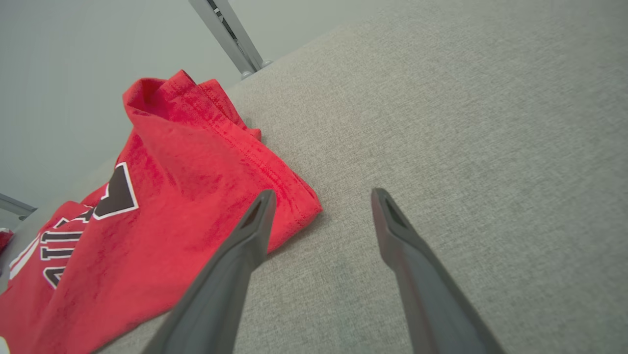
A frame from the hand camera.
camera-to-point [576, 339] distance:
10.0 centimetres
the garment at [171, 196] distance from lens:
21.0 centimetres
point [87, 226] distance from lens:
19.6 centimetres
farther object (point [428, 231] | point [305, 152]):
point [305, 152]
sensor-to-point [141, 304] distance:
18.0 centimetres
